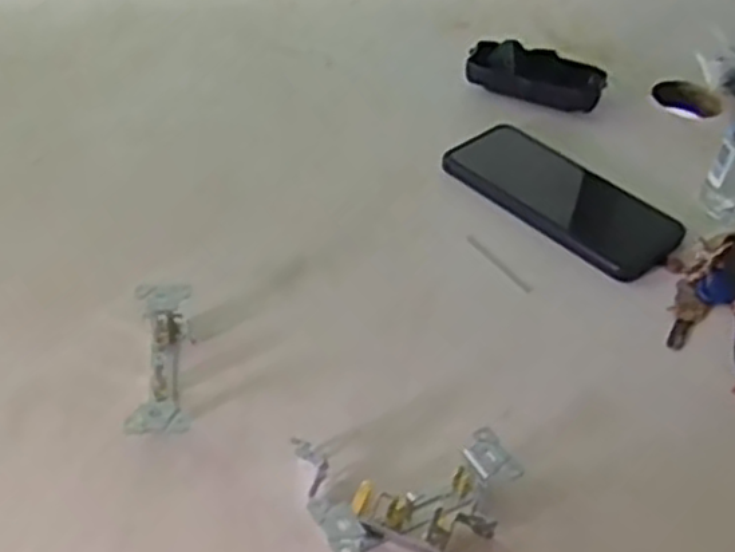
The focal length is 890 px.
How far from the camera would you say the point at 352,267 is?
1.864 ft

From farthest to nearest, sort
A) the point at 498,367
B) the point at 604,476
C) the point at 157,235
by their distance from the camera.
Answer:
1. the point at 157,235
2. the point at 498,367
3. the point at 604,476

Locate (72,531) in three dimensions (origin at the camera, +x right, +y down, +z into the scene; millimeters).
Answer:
(-141, 122, 421)

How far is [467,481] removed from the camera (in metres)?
0.446

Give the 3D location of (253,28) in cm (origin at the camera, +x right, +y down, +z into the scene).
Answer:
(-10.3, -22.2, 79.7)

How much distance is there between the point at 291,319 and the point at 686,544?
24.6cm

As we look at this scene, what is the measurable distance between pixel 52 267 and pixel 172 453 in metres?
0.179

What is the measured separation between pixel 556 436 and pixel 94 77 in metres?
0.478

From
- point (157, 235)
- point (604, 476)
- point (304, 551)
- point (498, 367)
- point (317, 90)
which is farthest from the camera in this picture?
point (317, 90)

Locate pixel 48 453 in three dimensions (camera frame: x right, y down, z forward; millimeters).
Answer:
(-163, 91, 449)

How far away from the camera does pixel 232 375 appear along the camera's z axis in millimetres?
492

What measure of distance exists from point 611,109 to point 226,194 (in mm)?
333

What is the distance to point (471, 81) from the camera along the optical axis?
0.758 meters

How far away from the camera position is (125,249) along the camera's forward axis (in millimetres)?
581

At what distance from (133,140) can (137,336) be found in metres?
0.215

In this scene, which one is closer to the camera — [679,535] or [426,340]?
[679,535]

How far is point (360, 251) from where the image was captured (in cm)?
58.2

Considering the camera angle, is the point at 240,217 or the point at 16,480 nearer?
the point at 16,480

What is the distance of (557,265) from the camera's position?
591mm

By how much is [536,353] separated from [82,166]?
1.150ft

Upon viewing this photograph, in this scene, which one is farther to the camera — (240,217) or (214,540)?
(240,217)

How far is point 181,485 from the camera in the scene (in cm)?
44.1

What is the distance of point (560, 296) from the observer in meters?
0.568
